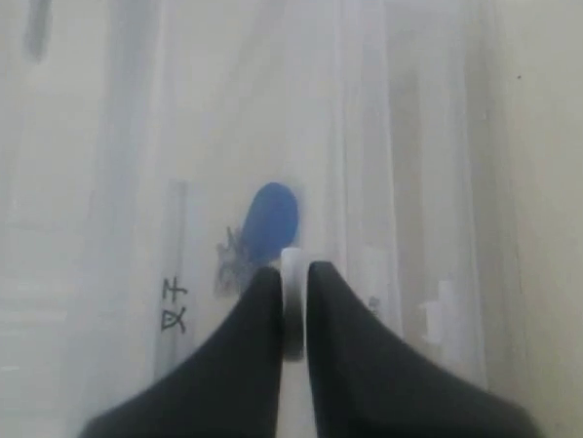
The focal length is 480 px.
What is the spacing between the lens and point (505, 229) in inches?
7.75

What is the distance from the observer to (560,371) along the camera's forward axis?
17.0 centimetres

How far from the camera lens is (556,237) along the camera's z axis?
17.6 centimetres

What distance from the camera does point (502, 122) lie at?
0.203 metres

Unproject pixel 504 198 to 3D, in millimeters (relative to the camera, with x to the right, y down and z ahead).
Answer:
(87, -8, 199)

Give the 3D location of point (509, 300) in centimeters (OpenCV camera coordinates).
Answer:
(8.5, 3.2, 19.2)

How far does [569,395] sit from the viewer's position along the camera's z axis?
0.166 m

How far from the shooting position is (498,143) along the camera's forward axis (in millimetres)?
204

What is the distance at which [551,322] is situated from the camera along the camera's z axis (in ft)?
0.573

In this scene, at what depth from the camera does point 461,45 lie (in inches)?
9.05

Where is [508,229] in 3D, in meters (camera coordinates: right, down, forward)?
(0.087, 0.004, 0.195)

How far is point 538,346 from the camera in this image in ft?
0.586
